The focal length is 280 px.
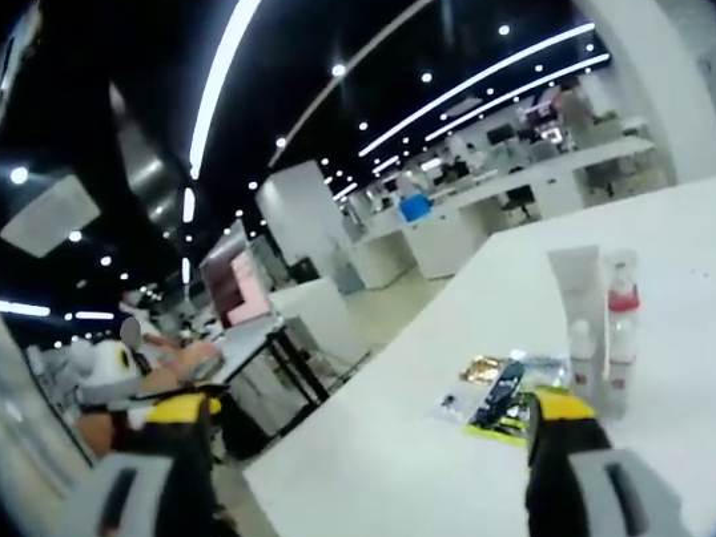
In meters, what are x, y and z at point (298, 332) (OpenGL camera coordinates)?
(-0.460, -0.496, -2.083)

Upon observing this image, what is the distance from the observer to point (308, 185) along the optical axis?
4.694 meters

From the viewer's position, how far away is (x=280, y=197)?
442.1cm

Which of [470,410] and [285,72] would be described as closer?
[470,410]

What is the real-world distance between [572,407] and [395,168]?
5.773 metres

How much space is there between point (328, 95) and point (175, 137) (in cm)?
191.5

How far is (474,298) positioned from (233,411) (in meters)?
1.532

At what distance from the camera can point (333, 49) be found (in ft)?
7.638

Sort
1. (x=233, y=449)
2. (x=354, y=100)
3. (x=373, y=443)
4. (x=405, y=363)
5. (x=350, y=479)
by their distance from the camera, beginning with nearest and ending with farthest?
(x=350, y=479), (x=373, y=443), (x=405, y=363), (x=233, y=449), (x=354, y=100)

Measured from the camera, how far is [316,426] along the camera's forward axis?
0.471 metres

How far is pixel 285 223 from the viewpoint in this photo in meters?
4.612

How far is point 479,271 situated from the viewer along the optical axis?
2.562 feet

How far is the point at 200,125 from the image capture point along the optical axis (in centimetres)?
197.7

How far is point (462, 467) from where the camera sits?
247mm

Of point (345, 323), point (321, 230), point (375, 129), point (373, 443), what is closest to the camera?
point (373, 443)

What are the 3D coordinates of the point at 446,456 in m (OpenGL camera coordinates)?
(0.107, -0.233, -0.275)

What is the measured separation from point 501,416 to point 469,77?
5051 millimetres

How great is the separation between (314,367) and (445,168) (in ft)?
15.489

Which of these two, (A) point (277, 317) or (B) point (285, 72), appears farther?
(B) point (285, 72)

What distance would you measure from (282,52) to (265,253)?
150.75 inches

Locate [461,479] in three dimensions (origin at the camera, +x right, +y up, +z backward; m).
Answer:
(0.114, -0.238, -0.231)

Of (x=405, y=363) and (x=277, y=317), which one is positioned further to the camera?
(x=277, y=317)

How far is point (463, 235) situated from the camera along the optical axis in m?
2.544
